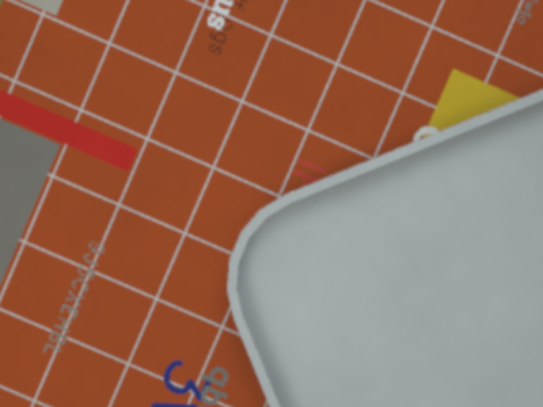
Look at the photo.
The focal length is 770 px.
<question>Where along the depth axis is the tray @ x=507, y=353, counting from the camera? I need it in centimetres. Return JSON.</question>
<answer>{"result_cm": 40.4}</answer>
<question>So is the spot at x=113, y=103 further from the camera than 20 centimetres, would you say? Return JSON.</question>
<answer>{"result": true}</answer>
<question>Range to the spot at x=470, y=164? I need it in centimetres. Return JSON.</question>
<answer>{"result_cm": 40.0}</answer>
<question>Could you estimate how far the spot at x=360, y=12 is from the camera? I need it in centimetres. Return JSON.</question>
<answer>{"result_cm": 39.8}</answer>
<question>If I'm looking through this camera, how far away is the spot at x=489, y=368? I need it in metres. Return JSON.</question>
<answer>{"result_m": 0.404}</answer>
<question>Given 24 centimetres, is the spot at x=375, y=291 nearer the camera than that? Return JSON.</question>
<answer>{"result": false}</answer>
